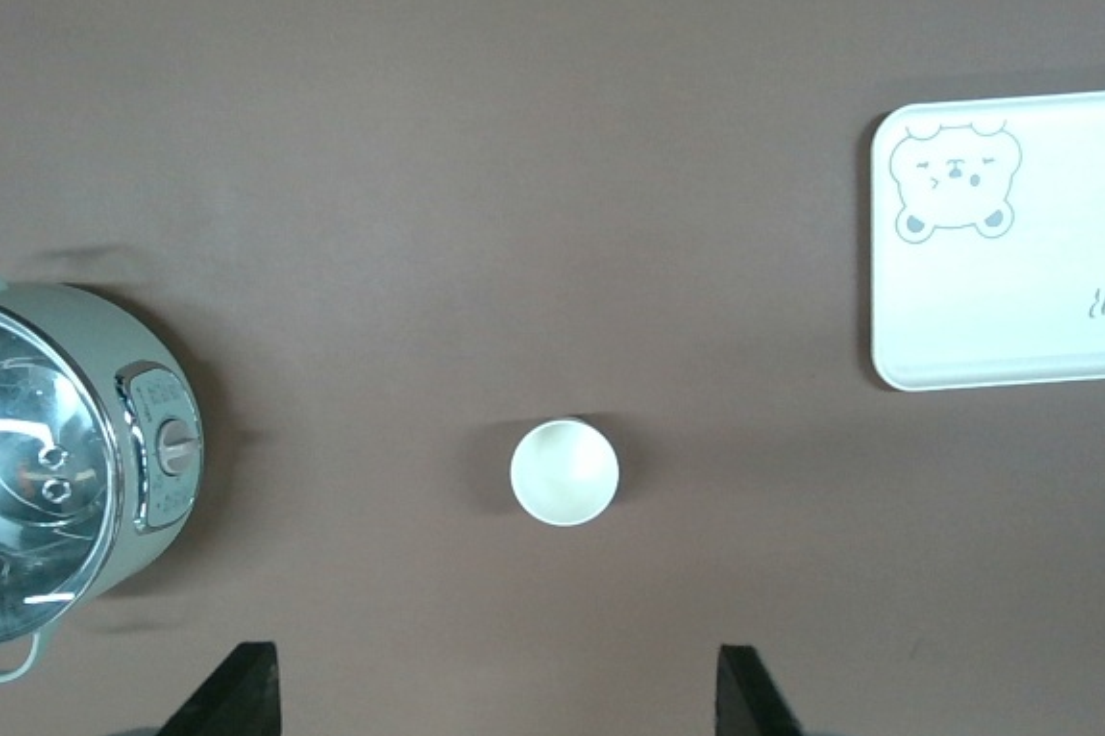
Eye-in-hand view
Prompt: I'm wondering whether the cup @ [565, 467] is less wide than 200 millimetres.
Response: yes

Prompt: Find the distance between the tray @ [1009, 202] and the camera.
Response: 581 millimetres

